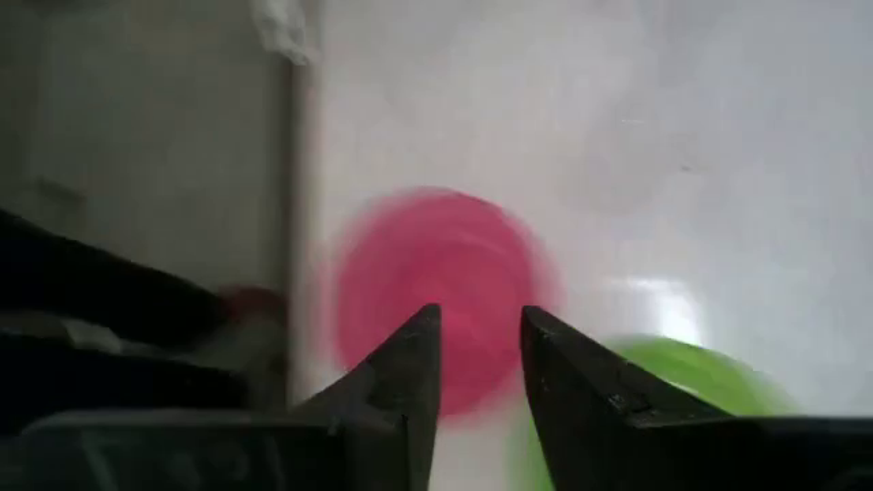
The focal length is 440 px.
Need to align with the lime green bowl at (696, 375): what's my horizontal and vertical correction?
[a] 12 cm left, then 8 cm down [b] 12 cm right, then 8 cm up [c] 12 cm right, then 8 cm down [d] 12 cm left, then 8 cm up
[c] 12 cm right, then 8 cm down

Horizontal alignment with the magenta bowl at (437, 292) requires moving which way, left or right?
[a] left [b] right
[a] left

What distance along the pointing axis separates the jaws from the magenta bowl at (437, 292)?
[a] 84 cm [b] 26 cm [c] 47 cm [d] 15 cm
[d] 15 cm

How far in the gripper's pointing direction does the lime green bowl at (696, 375) lie beyond the fingertips?
[a] 4 cm [b] 9 cm [c] 6 cm [d] 2 cm
[b] 9 cm

